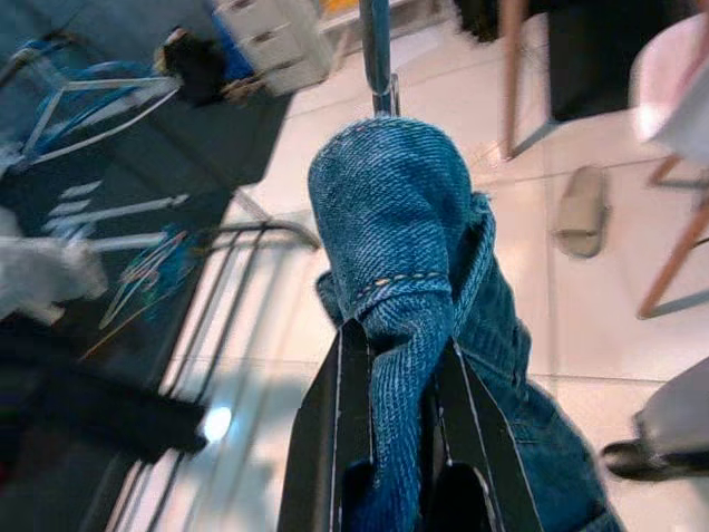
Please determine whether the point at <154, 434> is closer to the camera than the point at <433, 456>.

no

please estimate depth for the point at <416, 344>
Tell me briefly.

Roughly 7.6 centimetres.

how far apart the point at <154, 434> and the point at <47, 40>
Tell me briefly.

approx 81.0 centimetres

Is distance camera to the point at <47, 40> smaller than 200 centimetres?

yes

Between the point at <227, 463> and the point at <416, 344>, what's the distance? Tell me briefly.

Roughly 122.1 centimetres.

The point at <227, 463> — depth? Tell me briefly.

It's 114.4 centimetres away.

